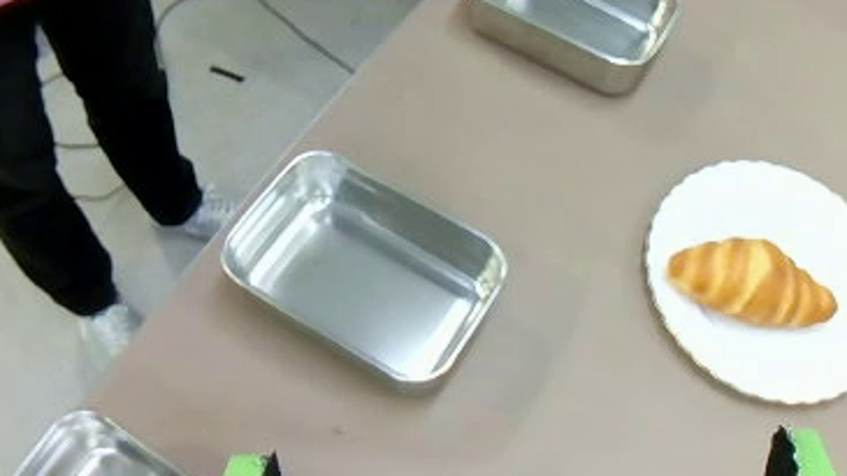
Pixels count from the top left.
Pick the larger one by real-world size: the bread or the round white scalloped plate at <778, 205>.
The round white scalloped plate

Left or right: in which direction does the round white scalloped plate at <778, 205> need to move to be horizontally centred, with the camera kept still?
Left

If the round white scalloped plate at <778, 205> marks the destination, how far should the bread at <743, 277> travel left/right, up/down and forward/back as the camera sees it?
2.3 inches to the right, then 2.3 inches up, then 2.9 inches forward

